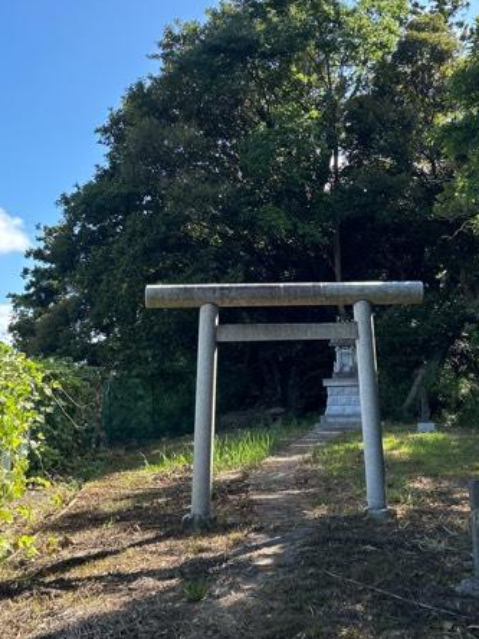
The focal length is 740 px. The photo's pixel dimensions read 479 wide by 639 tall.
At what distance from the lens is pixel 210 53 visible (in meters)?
16.8

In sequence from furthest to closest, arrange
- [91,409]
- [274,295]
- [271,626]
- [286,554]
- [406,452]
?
[91,409], [406,452], [274,295], [286,554], [271,626]

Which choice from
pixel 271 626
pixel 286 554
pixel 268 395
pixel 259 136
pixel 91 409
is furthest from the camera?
pixel 268 395

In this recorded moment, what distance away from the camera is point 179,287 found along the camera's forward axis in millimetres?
5516

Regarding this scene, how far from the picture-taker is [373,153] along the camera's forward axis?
17.1 m

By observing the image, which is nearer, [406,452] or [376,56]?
[406,452]

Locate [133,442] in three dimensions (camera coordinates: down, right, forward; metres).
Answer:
(2.14, -1.87, 13.65)

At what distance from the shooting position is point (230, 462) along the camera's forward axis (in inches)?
323

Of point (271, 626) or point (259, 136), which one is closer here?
point (271, 626)

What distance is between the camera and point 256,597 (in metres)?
3.61

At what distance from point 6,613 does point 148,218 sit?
12705mm

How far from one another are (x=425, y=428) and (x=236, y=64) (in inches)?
384

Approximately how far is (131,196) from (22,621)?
13845 mm

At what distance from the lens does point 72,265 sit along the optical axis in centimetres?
1833

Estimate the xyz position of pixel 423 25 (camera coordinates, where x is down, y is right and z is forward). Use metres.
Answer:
(-7.30, 4.56, 17.31)

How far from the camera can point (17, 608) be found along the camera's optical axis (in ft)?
13.0

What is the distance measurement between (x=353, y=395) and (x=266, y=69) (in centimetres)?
825

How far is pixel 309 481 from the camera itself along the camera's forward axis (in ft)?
22.5

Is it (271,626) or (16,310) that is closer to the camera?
(271,626)

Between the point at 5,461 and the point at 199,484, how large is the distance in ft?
5.51

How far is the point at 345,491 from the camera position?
6.18 metres

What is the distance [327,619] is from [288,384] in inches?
598

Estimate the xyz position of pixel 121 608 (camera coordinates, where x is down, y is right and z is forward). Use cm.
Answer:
(134, -54, 369)
